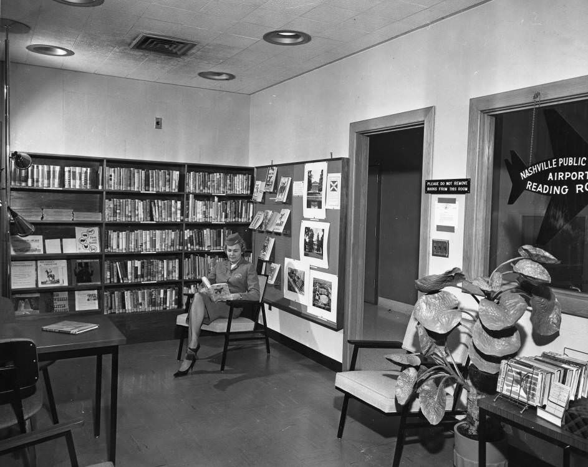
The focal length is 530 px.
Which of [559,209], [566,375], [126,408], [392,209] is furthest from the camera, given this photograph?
[392,209]

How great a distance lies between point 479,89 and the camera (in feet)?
12.4

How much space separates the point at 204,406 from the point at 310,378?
1.21 metres

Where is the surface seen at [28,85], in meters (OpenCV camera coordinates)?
(-3.03, -1.68, 5.98)

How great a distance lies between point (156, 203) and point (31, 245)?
4.88 ft

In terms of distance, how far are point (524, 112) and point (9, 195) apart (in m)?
5.07

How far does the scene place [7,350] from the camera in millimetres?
2672

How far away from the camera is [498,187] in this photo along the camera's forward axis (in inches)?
148

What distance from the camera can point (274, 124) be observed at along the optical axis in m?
6.70

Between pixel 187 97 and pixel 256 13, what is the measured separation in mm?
2969

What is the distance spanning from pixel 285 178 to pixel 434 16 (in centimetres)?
267

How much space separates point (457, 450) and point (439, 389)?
0.40 m

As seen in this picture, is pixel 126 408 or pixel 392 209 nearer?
pixel 126 408

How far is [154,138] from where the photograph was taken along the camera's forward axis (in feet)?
22.1

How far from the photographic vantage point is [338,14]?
4.09 m

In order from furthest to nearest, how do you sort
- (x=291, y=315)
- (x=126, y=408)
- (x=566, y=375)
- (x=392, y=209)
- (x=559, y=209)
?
(x=392, y=209), (x=291, y=315), (x=126, y=408), (x=559, y=209), (x=566, y=375)

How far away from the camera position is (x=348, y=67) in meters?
5.24

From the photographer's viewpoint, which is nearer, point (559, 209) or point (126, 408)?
point (559, 209)

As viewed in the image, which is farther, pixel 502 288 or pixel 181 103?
pixel 181 103

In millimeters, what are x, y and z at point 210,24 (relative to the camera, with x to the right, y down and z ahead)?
(-710, -1780, 4461)

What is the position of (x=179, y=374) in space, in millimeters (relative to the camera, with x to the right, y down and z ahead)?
(-1110, 1371, 5109)

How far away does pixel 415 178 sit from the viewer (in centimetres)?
837

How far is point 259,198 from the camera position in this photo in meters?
6.80
